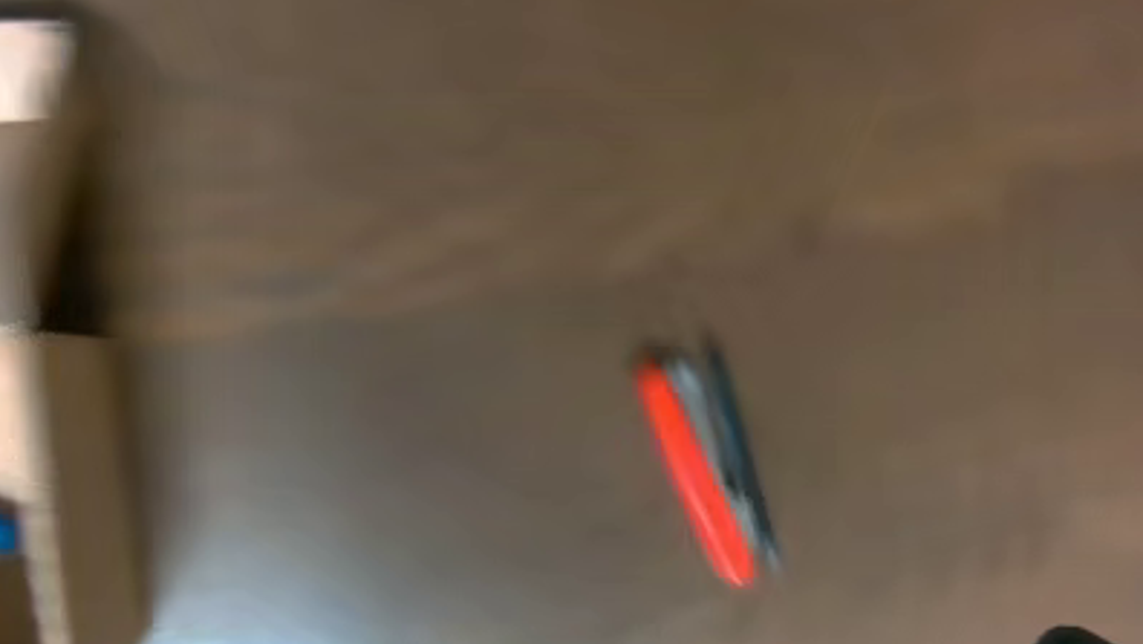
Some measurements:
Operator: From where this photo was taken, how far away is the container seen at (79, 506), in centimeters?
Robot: Around 34.1 centimeters.
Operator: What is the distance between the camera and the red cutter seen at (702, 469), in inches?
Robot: Estimated at 16.5 inches.
